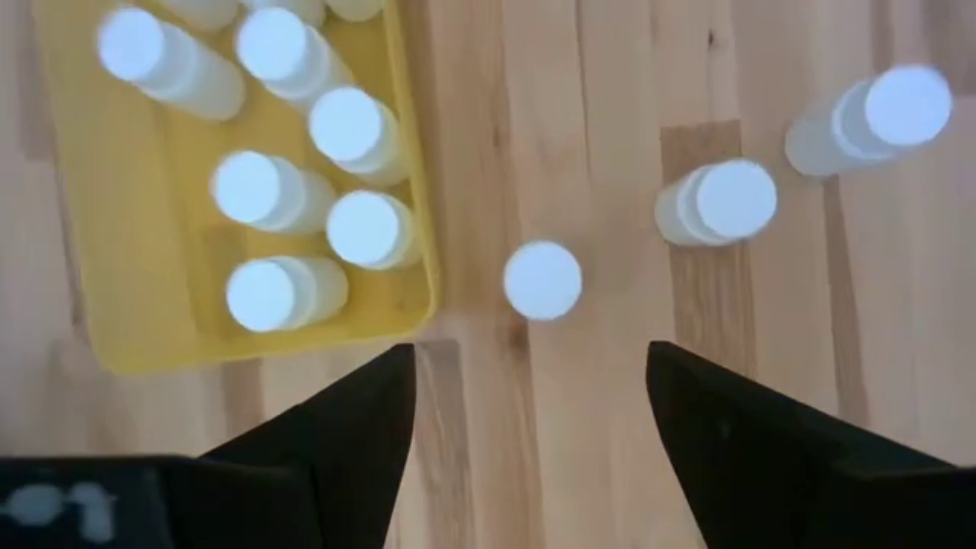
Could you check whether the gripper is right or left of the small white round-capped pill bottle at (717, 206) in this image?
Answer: Left.
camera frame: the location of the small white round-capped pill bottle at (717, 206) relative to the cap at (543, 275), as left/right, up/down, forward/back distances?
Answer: 7.8 cm right, then 3.1 cm up, then 0.8 cm back.
